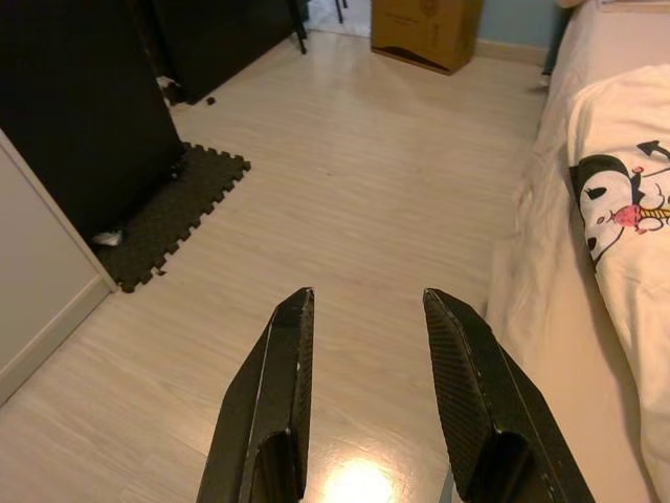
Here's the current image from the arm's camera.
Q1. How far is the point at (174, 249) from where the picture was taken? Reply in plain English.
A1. The range from the camera to the point at (174, 249) is 44.1 inches.

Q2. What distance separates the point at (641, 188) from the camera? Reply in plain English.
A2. By my estimate, the point at (641, 188) is 19.0 inches from the camera.

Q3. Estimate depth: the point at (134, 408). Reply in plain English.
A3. In this image, the depth of the point at (134, 408) is roughly 33.9 inches.

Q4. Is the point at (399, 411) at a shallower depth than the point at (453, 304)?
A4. no

